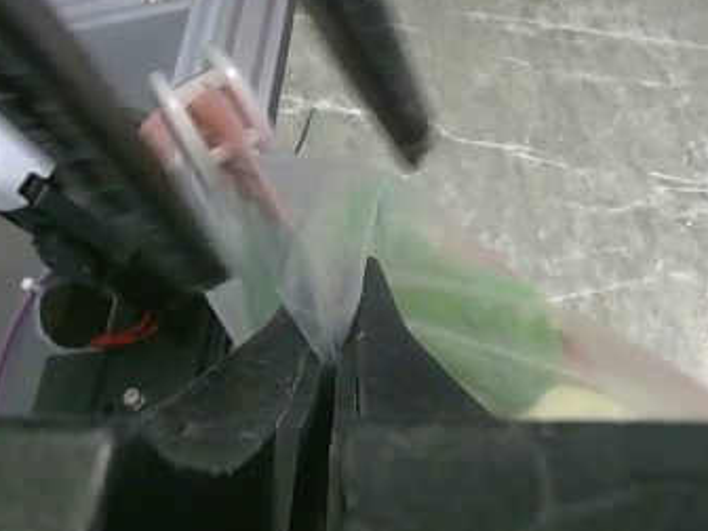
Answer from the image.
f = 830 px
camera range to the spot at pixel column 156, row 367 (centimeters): 51.6
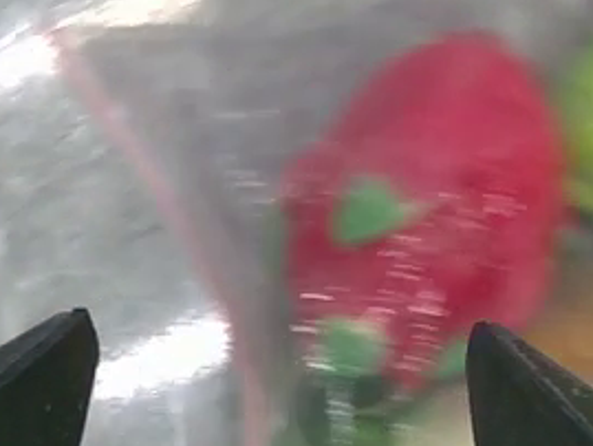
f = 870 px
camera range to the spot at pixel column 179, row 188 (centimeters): 33.6
